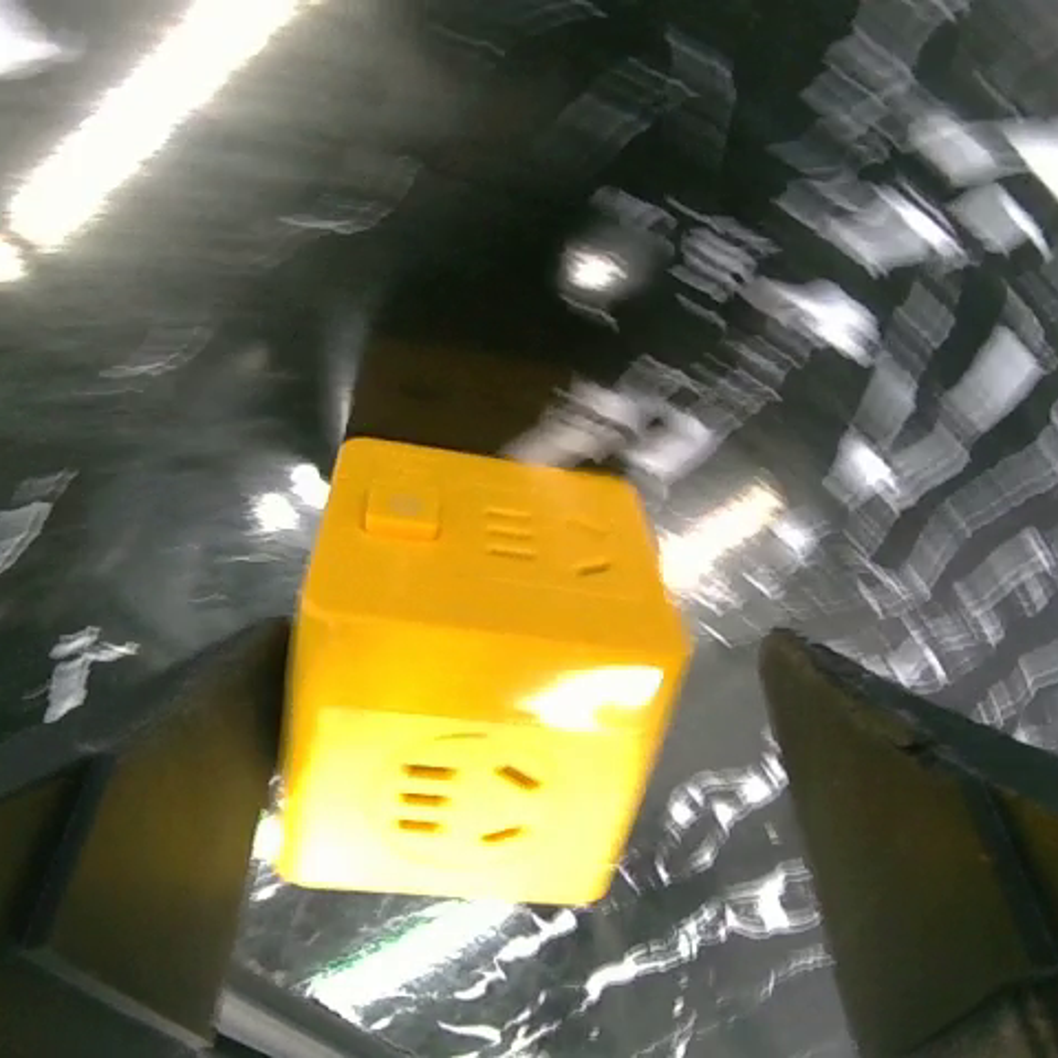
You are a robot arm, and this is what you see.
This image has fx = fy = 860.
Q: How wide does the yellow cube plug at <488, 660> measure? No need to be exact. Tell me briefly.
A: The real-world width of the yellow cube plug at <488, 660> is close to 2 in.
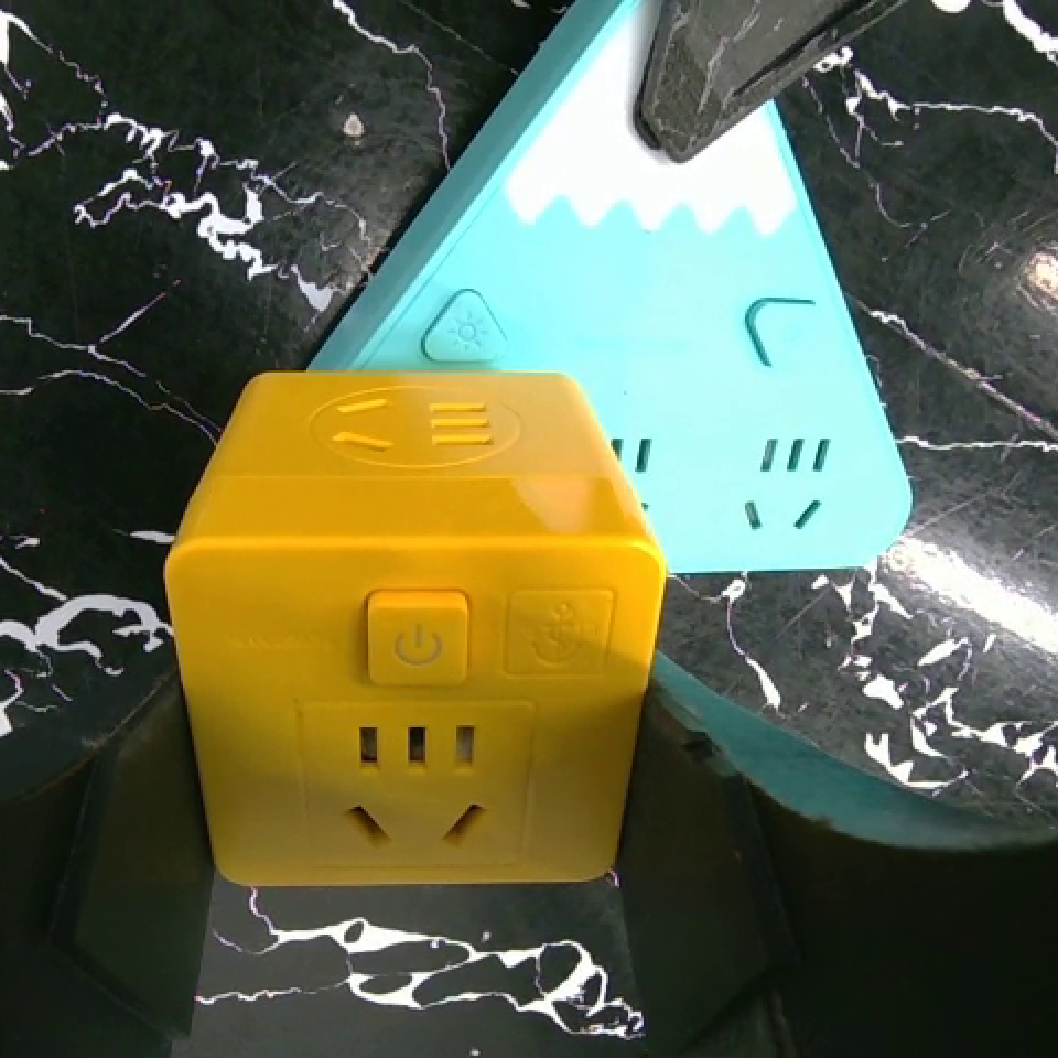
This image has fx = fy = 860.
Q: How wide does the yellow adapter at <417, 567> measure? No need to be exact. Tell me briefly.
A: The real-world width of the yellow adapter at <417, 567> is close to 2 in.
